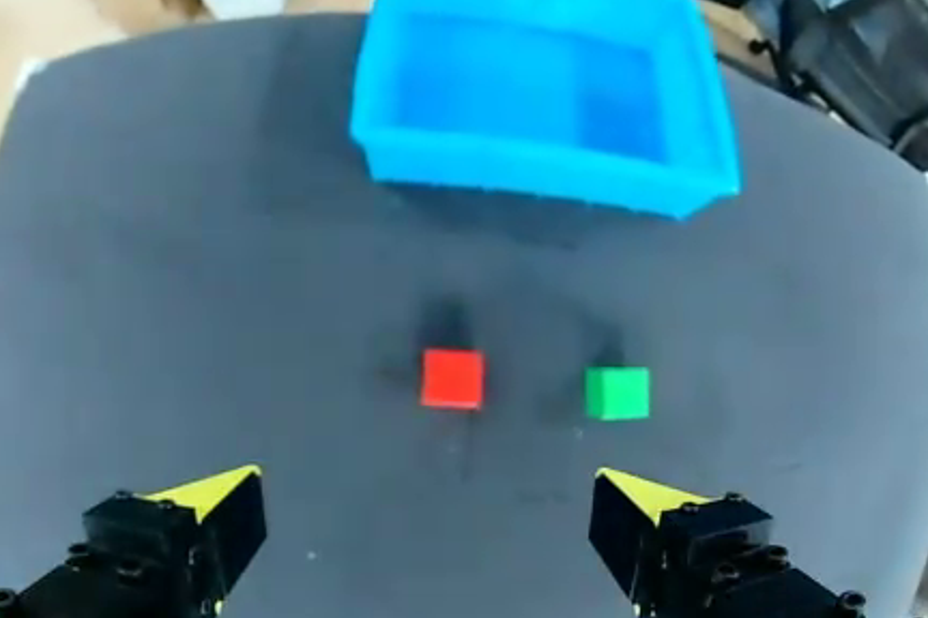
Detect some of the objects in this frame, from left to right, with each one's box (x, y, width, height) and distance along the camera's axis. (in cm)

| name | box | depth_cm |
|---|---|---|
| red cube | [421, 350, 64, 60] | 24.3 |
| green cube | [586, 367, 65, 54] | 24.4 |

